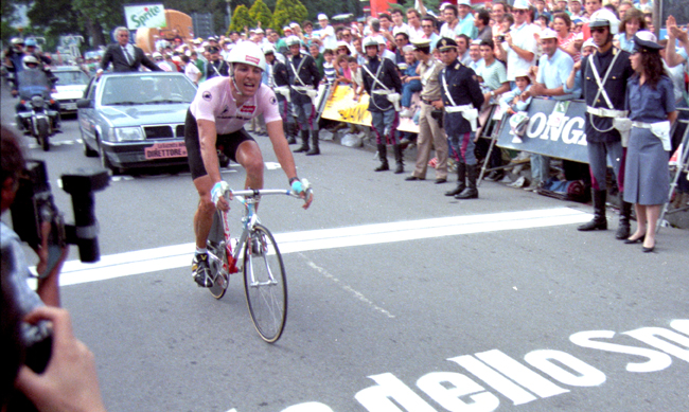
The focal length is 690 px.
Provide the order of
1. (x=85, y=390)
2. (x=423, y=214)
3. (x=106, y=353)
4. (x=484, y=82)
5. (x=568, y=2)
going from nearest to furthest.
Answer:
1. (x=85, y=390)
2. (x=106, y=353)
3. (x=423, y=214)
4. (x=484, y=82)
5. (x=568, y=2)

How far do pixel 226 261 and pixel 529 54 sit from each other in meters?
6.55

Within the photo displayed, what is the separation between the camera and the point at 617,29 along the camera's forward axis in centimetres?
896

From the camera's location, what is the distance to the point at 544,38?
9.03 m

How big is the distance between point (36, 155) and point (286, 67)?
5591 millimetres

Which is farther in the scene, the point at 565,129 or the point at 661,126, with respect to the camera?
the point at 565,129

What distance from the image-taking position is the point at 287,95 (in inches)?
571

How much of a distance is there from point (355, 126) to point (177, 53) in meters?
12.1

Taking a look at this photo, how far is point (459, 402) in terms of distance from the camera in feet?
12.1

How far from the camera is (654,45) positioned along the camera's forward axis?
634 cm

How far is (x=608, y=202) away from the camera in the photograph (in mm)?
8750

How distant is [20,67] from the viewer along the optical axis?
19312 millimetres

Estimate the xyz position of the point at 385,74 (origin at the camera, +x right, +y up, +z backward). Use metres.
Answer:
(0.68, 2.18, -11.46)

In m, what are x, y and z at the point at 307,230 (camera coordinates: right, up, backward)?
(-0.41, -0.27, -7.66)

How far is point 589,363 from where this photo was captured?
4.14m

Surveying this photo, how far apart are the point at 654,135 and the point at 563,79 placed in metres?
2.68

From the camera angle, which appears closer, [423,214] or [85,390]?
[85,390]

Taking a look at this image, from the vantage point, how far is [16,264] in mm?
1567

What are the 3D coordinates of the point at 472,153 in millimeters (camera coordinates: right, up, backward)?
(1742, 723, -9430)

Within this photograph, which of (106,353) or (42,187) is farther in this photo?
(106,353)

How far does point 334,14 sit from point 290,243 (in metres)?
69.6

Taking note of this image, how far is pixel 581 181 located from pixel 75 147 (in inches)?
462

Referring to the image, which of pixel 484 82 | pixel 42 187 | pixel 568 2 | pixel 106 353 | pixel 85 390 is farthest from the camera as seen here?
pixel 568 2
